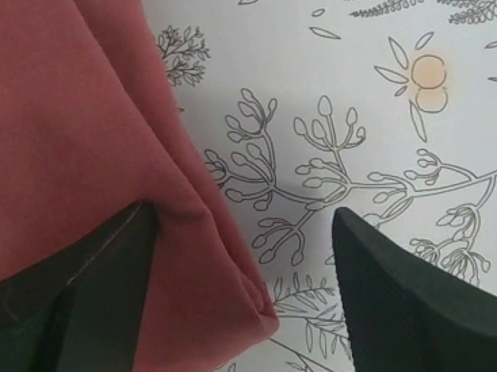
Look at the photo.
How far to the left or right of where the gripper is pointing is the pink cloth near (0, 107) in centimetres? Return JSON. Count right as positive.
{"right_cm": -6.2}

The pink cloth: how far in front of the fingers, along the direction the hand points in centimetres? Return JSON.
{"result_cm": 1.4}

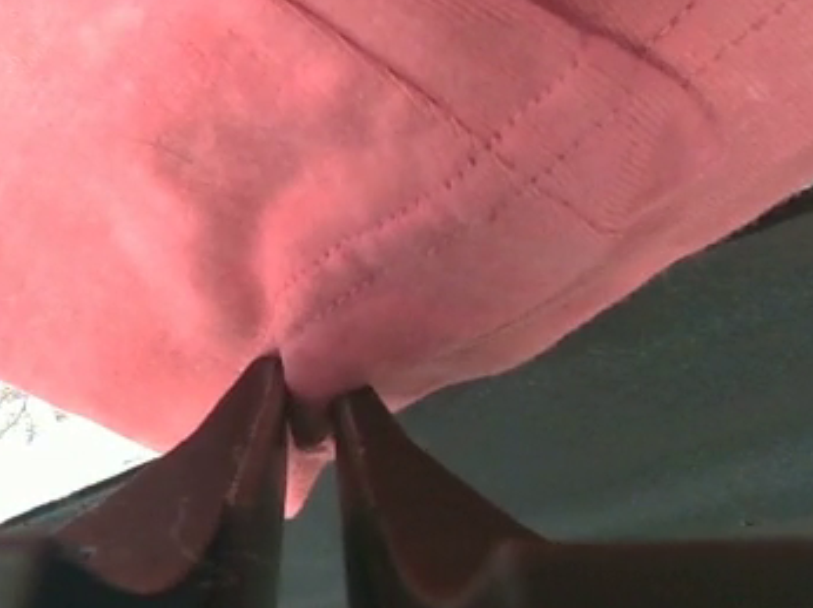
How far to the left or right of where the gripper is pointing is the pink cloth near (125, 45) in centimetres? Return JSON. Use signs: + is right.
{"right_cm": -2.0}

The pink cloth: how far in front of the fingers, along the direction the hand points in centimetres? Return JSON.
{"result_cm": 0.6}

